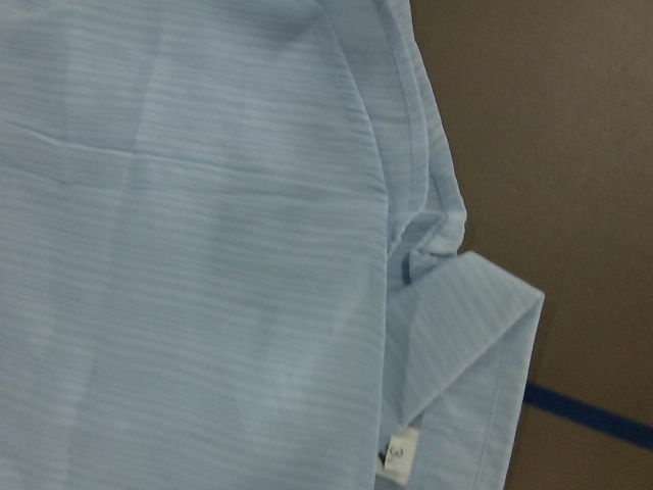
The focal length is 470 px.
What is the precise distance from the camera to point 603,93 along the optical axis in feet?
0.724

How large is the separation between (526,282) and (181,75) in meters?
0.204

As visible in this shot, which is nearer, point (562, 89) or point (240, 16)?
point (562, 89)

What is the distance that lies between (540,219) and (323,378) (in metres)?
0.124

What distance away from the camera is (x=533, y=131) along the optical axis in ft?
0.731

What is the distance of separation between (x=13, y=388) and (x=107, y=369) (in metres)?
0.053

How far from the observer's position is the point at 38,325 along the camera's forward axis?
9.64 inches

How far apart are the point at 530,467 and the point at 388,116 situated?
6.84 inches

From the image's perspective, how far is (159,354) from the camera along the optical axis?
23.4cm

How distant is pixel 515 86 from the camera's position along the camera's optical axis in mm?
227

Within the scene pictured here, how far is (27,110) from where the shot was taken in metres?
0.264

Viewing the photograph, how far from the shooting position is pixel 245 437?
0.731ft

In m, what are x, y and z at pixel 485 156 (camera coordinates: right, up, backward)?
(0.075, 0.041, -0.225)

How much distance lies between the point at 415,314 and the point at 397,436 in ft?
0.181

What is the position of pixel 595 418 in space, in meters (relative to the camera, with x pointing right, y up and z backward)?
(0.117, -0.076, -0.205)

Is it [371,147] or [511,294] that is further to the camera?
[371,147]

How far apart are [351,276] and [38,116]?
0.645 ft

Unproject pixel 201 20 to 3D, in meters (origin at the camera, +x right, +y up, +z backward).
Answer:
(-0.068, 0.120, -0.254)

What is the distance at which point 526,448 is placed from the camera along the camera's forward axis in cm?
20.8

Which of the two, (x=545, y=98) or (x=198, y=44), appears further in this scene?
(x=198, y=44)

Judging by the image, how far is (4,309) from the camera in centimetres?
24.9
